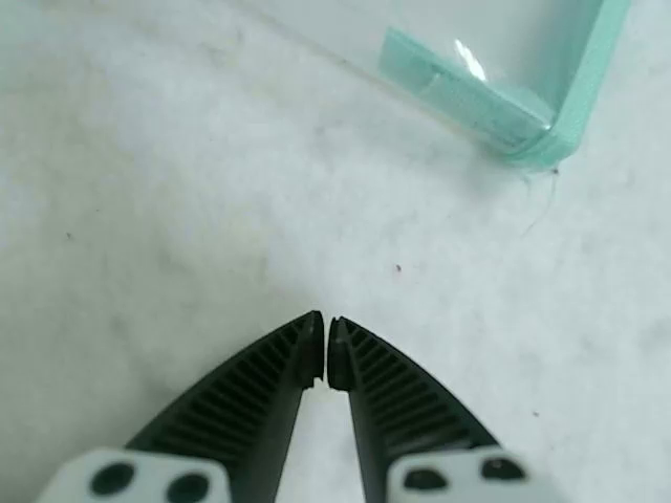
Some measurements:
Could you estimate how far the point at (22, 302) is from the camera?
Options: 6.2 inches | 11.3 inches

6.2 inches

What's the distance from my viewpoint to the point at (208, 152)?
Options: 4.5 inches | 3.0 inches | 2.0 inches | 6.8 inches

6.8 inches

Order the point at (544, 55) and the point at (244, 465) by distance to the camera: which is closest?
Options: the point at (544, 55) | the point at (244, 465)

the point at (244, 465)

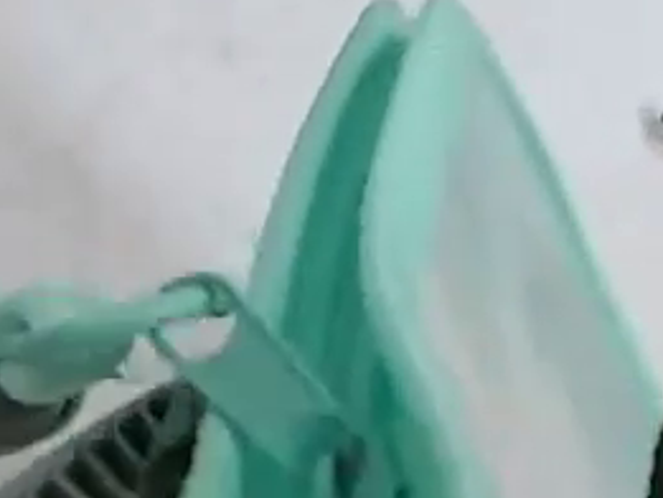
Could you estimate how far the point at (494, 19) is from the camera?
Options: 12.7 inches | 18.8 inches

12.7 inches

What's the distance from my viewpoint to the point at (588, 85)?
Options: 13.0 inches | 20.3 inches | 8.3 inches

13.0 inches

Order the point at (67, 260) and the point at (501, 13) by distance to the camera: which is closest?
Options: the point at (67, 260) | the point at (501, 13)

the point at (67, 260)

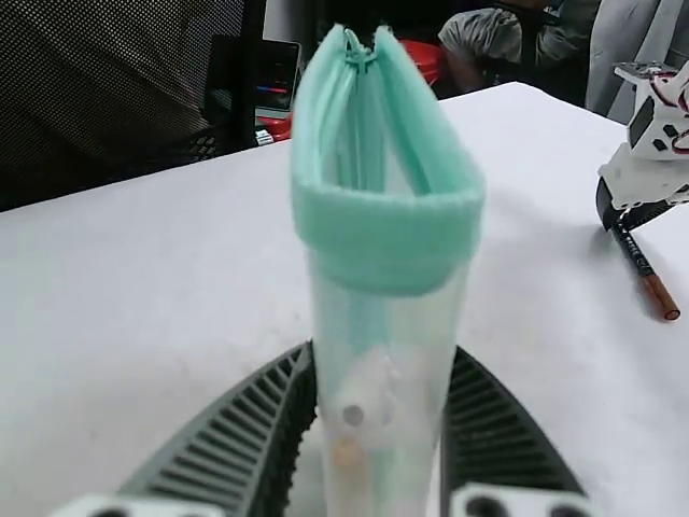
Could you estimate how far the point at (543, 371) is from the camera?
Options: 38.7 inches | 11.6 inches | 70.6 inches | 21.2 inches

11.6 inches

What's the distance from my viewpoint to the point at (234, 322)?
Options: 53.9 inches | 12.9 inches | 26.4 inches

12.9 inches

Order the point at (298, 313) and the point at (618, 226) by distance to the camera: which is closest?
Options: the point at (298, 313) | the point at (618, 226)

the point at (298, 313)

